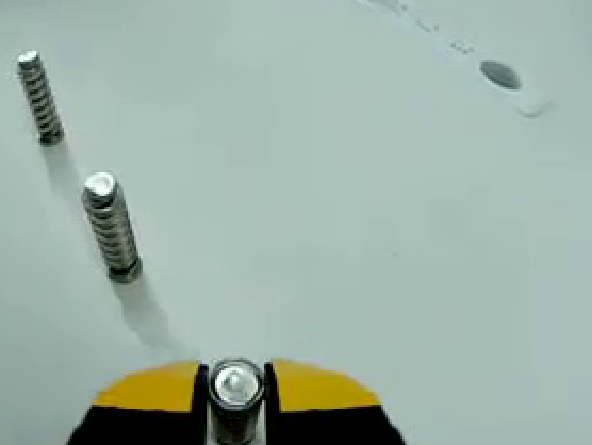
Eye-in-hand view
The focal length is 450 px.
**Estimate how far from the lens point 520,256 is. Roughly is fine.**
0.22 metres from the camera.

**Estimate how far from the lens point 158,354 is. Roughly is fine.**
0.17 metres from the camera.

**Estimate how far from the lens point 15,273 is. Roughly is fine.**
0.18 metres from the camera.

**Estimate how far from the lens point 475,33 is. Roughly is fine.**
0.38 metres from the camera.

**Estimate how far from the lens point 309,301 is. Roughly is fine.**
0.19 metres from the camera.

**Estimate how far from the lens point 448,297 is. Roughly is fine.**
0.20 metres from the camera.

